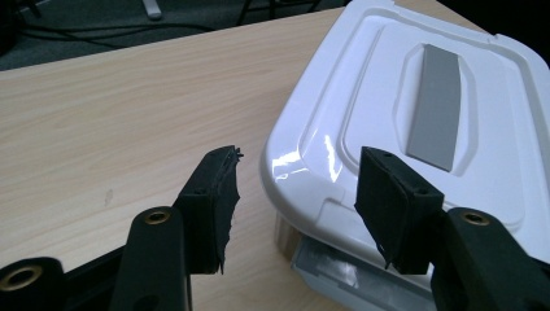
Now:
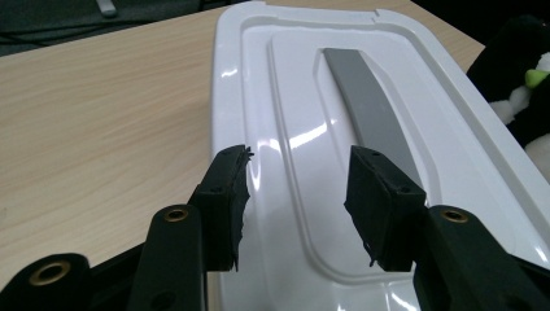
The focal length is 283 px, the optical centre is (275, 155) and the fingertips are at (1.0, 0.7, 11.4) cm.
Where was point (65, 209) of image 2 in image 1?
[161, 195]
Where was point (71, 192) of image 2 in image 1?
[166, 180]
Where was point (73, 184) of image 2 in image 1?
[166, 173]
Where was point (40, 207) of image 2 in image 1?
[140, 192]
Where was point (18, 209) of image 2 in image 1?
[122, 191]
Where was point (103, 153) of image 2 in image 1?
[190, 147]
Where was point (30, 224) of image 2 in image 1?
[132, 206]
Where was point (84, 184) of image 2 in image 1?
[176, 174]
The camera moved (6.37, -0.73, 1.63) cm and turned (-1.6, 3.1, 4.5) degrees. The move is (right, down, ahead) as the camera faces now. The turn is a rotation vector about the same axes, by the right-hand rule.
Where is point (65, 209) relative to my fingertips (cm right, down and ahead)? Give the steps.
In image 1: (161, 195)
Lens distortion: small
Corrected for the turn = (161, 195) rotated by (1.6, -3.1, -4.5) degrees = (147, 197)
Disparity in x = 147 − 65 = 82 px
Pixels from centre = 147 − 275 = -128 px
Depth = (focal length × move right − pixels from centre × move ahead) / disparity = (283 × 6.37 − (-128) × 1.63) / 82 = (1802.71 − (-208.64)) / 82 = 2011.35 / 82 = 24.5 cm
Right of the camera ≈ -18.4 cm
Down from the camera ≈ 4.7 cm
From the fingertips = (right, down, depth) − fingertips = (-18.4, 4.7, 24.5) − (1.0, 0.7, 11.4) = (-19.4, 4.0, 13.1) cm
Is that point where the fingertips would close? no
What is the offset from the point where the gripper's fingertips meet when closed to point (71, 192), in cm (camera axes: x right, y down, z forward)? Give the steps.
In image 1: (166, 180)
Lens distortion: small
Corrected for the turn = (166, 180) rotated by (1.6, -3.1, -4.5) degrees = (150, 182)
Disparity in x = 150 − 71 = 79 px
Pixels from centre = 150 − 275 = -125 px
Depth = (focal length × move right − pixels from centre × move ahead) / disparity = (283 × 6.37 − (-125) × 1.63) / 79 = (1802.71 − (-203.75)) / 79 = 2006.46 / 79 = 25.4 cm
Right of the camera ≈ -18.5 cm
Down from the camera ≈ 3.3 cm
From the fingertips = (right, down, depth) − fingertips = (-18.5, 3.3, 25.4) − (1.0, 0.7, 11.4) = (-19.5, 2.6, 14.0) cm
Is that point where the fingertips would close? no
